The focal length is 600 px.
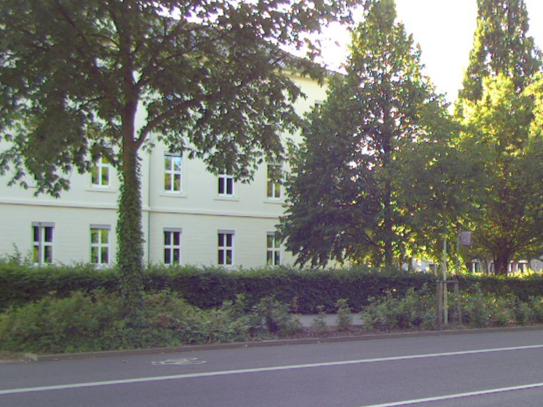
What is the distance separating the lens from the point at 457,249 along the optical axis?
27324 mm

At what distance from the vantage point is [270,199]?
120 ft

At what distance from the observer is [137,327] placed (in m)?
12.4

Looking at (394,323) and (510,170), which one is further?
(510,170)

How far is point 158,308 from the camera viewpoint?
14.2 m

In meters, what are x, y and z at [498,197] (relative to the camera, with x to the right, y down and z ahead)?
(10.41, -0.32, 26.80)

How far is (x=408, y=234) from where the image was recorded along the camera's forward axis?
28037 mm

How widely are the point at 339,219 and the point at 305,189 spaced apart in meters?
3.09

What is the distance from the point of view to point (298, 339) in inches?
513

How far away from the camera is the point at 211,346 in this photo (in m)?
11.9

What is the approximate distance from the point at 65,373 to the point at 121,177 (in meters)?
4.91

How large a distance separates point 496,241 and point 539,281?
211 inches

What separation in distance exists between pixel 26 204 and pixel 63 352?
21.6 m

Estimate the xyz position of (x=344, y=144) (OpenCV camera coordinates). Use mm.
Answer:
(3013, -2265, 24477)

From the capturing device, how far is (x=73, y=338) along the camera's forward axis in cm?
1180

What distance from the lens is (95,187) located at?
106ft

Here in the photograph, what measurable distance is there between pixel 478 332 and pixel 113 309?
27.7 ft

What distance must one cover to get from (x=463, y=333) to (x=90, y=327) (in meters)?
8.35

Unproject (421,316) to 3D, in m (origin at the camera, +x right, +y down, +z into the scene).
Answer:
(4.01, 2.91, 15.59)

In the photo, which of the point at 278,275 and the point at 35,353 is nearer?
the point at 35,353

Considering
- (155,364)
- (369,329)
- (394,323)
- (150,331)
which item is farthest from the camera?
(394,323)

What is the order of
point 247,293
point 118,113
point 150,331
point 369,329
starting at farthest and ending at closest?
point 247,293
point 369,329
point 118,113
point 150,331

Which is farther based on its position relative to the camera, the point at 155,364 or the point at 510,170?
the point at 510,170
